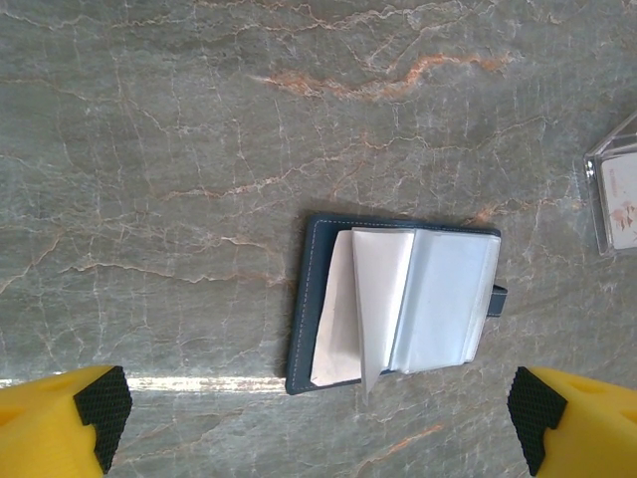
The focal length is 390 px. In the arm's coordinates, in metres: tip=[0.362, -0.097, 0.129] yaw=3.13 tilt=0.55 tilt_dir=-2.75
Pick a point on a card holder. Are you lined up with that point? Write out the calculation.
Card holder: pixel (323, 226)
Spot straight below the gripper: (203, 262)
Gap right in the picture ~ 0.064 m
Gap up in the picture ~ 0.012 m
Picture right, in the arm's axes = (cos(yaw), sin(yaw)) = (cos(3.13), sin(3.13)) = (-1.000, 0.012)
Picture up, in the arm's axes = (-sin(yaw), cos(yaw)) = (-0.012, -1.000)
Move = gap right * picture right + gap up * picture up = 0.064 * (-1.000, 0.012) + 0.012 * (-0.012, -1.000) = (-0.064, -0.011) m
New position = tip + move = (0.362, -0.097) + (-0.064, -0.011) = (0.298, -0.108) m
Length of the move = sqrt((-0.064)**2 + (-0.011)**2) = 0.065 m
Lined up (within 0.02 m)? 0.065 >= 0.02, so no
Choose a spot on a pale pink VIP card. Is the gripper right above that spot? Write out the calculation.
Pale pink VIP card: pixel (618, 169)
Spot straight below the gripper: (203, 262)
Gap right in the picture ~ 0.325 m
Gap up in the picture ~ 0.031 m
Picture right, in the arm's axes = (cos(yaw), sin(yaw)) = (cos(3.13), sin(3.13)) = (-1.000, 0.012)
Picture up, in the arm's axes = (-sin(yaw), cos(yaw)) = (-0.012, -1.000)
Move = gap right * picture right + gap up * picture up = 0.325 * (-1.000, 0.012) + 0.031 * (-0.012, -1.000) = (-0.325, -0.027) m
New position = tip + move = (0.362, -0.097) + (-0.325, -0.027) = (0.037, -0.124) m
Length of the move = sqrt((-0.325)**2 + (-0.027)**2) = 0.326 m
Lined up (within 0.02 m)? 0.326 >= 0.02, so no
